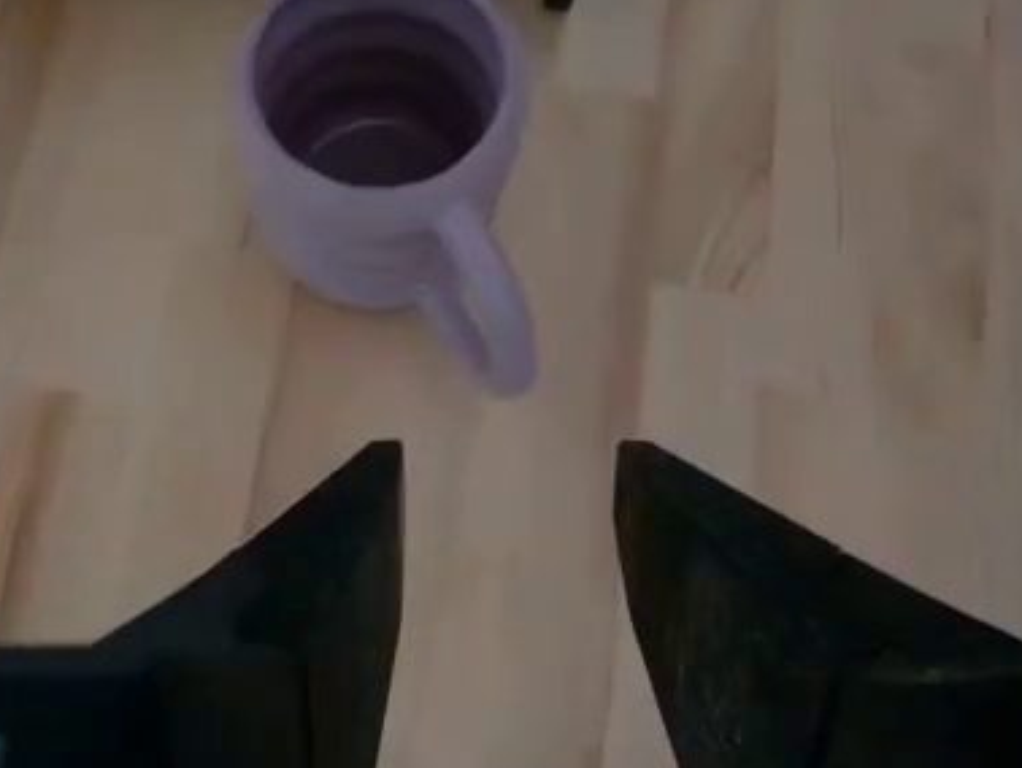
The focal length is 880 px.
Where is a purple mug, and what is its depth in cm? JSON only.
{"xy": [379, 63], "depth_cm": 28.7}
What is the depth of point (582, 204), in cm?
35.4
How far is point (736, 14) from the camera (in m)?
0.377
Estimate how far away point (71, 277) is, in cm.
33.1
